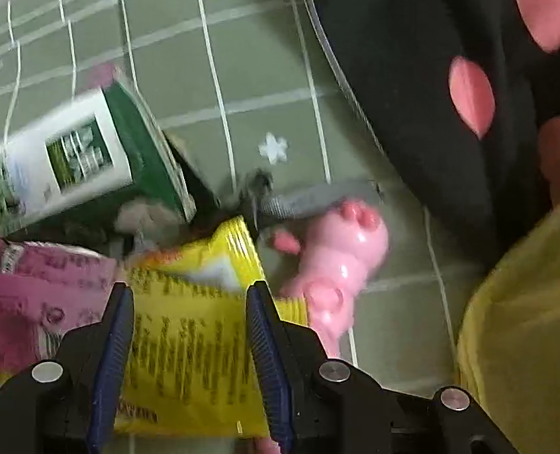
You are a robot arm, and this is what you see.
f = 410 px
Input: Give a pixel on the pink toy, and its distance along the optical axis in cm.
Output: (341, 259), 17.1 centimeters
Input: From the camera, how far is the yellow wrapper at (188, 345)?
Output: 13.3 centimeters.
Input: hey which is further back, the surface at (80, 359) or the green bedsheet at (175, 54)
Output: The green bedsheet at (175, 54).
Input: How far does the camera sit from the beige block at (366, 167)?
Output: I don't see any beige block in this image.
Input: quick check: the surface at (175, 345) or the surface at (351, 283) closer to cam?
Output: The surface at (175, 345).
Input: Estimate the real-world distance between the green checked sheet at (162, 14) and the surface at (500, 140).
Output: 18.5 centimeters.
